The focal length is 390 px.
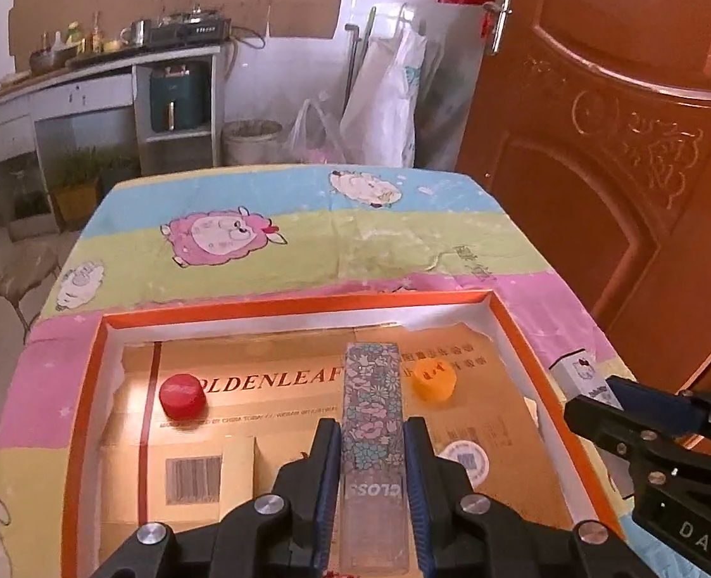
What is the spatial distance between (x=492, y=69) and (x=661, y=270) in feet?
2.134

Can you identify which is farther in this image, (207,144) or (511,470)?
(207,144)

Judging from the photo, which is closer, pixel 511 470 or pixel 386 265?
pixel 511 470

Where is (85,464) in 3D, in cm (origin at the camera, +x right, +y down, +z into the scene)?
(-15.7, 9.5, 16.7)

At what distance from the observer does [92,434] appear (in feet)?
0.605

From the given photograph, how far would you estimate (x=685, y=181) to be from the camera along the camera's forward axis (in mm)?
399

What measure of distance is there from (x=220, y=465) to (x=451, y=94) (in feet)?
5.124

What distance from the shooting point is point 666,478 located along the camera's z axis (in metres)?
0.084

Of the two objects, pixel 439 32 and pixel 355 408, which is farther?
pixel 439 32

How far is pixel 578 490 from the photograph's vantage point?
0.188m

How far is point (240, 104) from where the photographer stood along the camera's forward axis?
5.611 ft

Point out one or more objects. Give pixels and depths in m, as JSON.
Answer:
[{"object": "orange cap", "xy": [433, 379], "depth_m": 0.243}, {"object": "red cap", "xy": [183, 395], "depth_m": 0.214}, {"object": "orange-rimmed tray", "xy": [83, 393], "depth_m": 0.188}, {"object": "long floral case", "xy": [373, 412], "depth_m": 0.117}]

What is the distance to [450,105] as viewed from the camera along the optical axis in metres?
1.412

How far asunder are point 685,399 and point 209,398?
267 millimetres

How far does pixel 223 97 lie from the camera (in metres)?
1.651

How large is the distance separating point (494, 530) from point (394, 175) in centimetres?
52.1

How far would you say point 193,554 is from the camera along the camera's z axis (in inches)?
2.32

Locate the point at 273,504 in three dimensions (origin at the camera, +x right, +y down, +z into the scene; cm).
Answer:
(-1.8, 4.5, 7.1)
